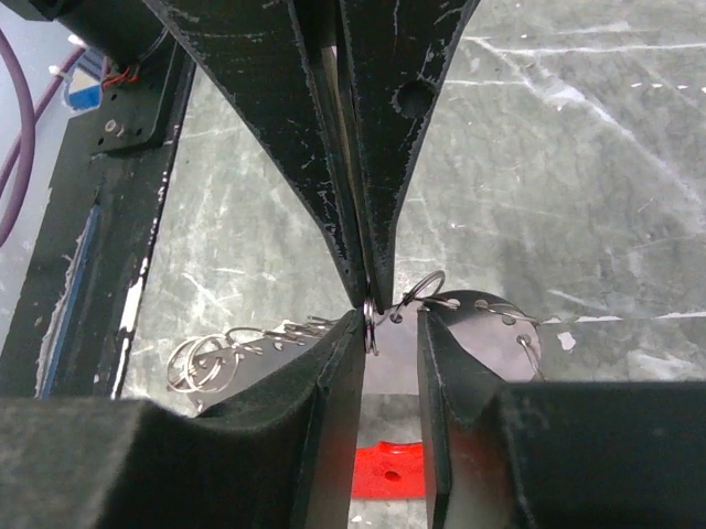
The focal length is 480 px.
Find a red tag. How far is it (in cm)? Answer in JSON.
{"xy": [389, 462], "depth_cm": 20.0}
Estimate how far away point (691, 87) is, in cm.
21.3
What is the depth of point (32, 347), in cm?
31.8
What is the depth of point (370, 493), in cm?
20.0
